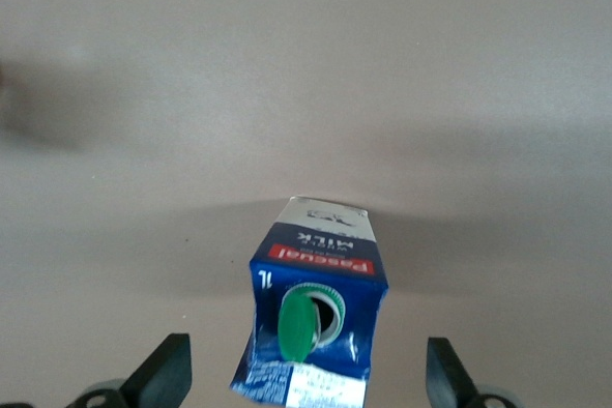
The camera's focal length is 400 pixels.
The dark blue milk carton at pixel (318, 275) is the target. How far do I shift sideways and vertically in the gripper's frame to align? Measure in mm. 2 right, 25 up
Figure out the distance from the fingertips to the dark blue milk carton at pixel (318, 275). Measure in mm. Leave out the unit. 47
